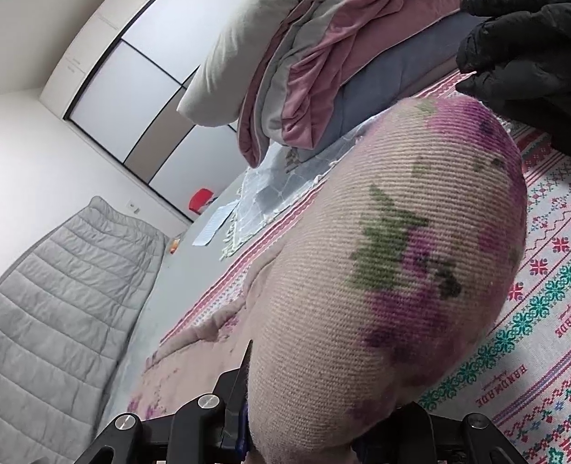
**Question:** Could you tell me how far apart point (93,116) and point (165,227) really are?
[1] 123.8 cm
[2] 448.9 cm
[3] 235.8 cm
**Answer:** 1

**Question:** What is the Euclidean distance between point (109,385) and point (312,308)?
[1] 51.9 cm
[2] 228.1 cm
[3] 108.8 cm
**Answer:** 3

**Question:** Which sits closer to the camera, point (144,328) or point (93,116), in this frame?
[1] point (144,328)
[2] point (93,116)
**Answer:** 1

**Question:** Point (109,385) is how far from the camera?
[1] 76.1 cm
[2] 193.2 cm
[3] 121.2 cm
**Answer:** 1

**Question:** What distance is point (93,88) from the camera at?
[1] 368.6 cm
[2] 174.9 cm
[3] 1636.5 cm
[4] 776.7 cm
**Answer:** 2

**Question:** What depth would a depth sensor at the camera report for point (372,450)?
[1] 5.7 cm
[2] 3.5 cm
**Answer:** 1

